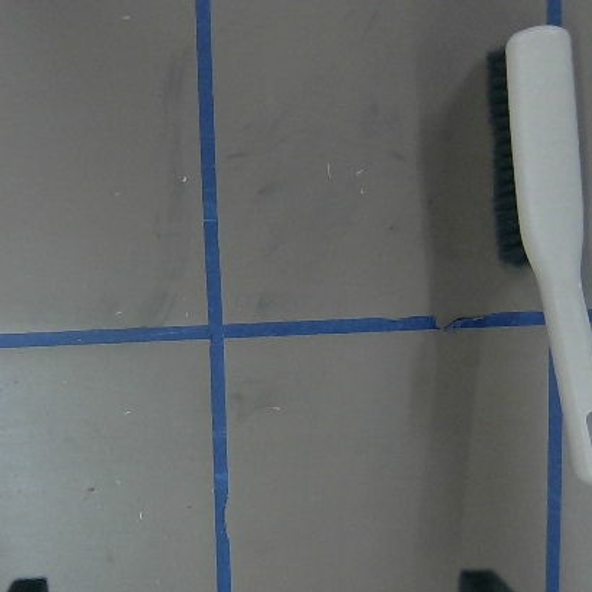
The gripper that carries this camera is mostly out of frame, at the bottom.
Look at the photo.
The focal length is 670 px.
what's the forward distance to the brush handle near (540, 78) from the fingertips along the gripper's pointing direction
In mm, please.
The brush handle near (540, 78): 270 mm.
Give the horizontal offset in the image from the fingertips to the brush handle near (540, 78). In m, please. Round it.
For the brush handle near (540, 78): 0.19 m to the right.
